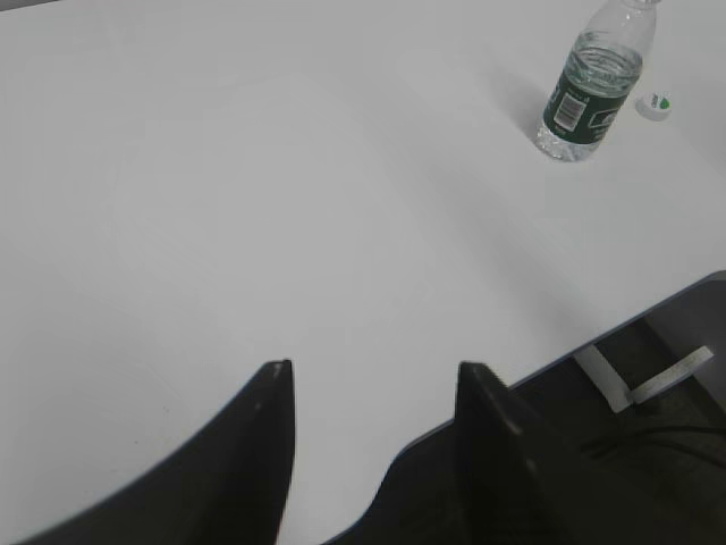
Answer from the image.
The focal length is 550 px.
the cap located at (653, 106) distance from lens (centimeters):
61.6
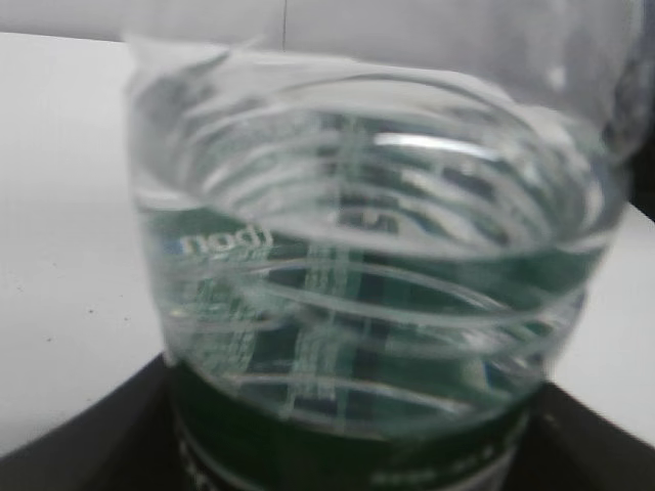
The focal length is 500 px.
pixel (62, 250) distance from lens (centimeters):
16.4
